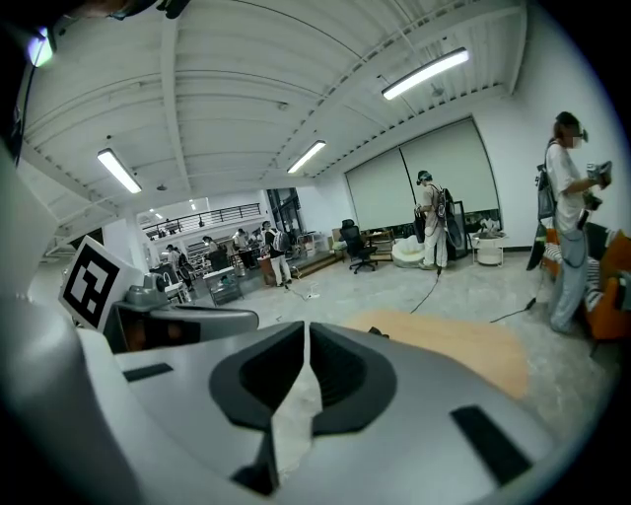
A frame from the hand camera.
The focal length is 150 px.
> Please determine how far apart point (361, 293) and point (415, 177) are. Report lengths in cm.
approximately 282 centimetres
> Estimate depth: point (342, 149). Report lengths in cm.
approximately 315 centimetres
> What's the 3D distance point (300, 169) to point (431, 174)? Report lengths in cm.
approximately 316 centimetres
> What is the direct line distance between point (342, 149) and point (253, 322)? Report lengths in cm.
approximately 407 centimetres
